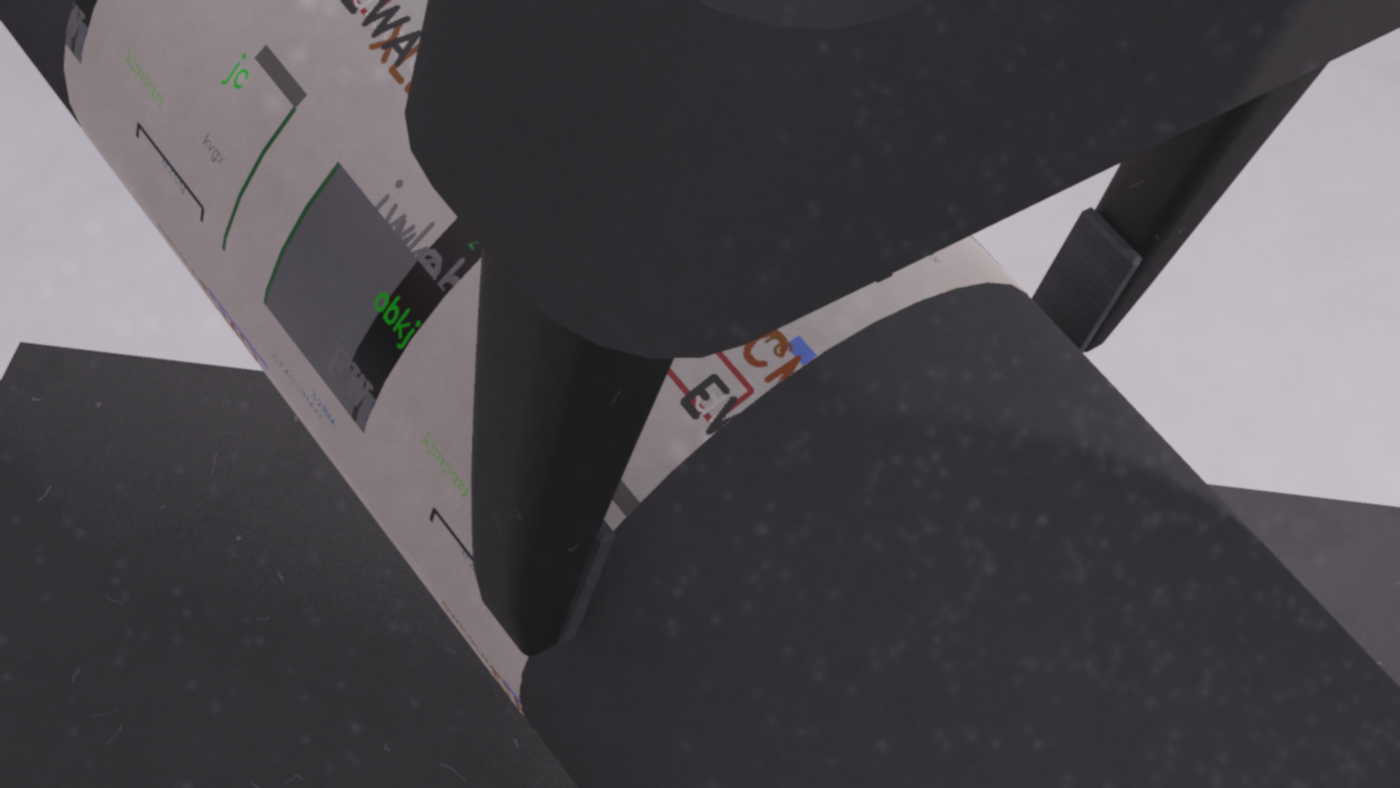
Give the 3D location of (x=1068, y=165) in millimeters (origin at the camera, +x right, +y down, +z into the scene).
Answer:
(34, -21, 198)

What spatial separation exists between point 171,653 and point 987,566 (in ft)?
1.317

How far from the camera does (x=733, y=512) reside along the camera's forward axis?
24.9 cm

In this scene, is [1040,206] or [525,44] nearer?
[525,44]

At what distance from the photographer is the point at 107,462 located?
2.113 feet

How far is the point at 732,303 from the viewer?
0.571 ft

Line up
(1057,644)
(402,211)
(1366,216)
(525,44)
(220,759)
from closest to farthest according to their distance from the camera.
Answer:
(525,44), (1057,644), (402,211), (220,759), (1366,216)

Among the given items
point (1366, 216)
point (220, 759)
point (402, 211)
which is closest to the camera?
point (402, 211)

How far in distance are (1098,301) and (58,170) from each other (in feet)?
5.620

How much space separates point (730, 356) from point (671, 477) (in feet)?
0.052

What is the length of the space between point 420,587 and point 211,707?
0.218ft

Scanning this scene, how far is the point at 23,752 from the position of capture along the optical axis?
22.78 inches

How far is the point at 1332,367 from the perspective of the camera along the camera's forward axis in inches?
67.25

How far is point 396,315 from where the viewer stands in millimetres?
271

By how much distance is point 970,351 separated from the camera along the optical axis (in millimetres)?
260

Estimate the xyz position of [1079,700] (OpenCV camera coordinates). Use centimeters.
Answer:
(4.1, 3.3, 23.6)

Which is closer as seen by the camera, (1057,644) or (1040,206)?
(1057,644)

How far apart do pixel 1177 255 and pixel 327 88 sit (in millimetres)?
1579

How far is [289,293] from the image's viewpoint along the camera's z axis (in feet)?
0.933

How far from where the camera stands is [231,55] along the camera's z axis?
11.24 inches

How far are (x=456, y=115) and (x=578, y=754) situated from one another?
11.6 centimetres

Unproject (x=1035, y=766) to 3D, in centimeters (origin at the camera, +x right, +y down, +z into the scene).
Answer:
(3.6, 4.0, 23.3)

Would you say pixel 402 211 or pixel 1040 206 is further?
pixel 1040 206
